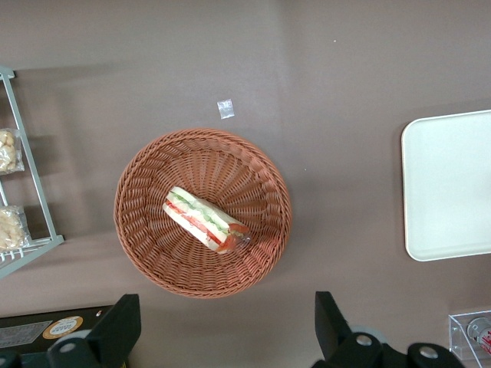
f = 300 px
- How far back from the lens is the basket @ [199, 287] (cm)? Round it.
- 53cm
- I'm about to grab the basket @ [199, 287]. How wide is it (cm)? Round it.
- 30cm
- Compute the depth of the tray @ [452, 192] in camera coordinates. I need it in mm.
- 541mm
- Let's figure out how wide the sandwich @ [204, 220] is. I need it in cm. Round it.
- 5cm
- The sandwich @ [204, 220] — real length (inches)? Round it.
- 6in
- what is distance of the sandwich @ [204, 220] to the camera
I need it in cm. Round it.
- 45cm
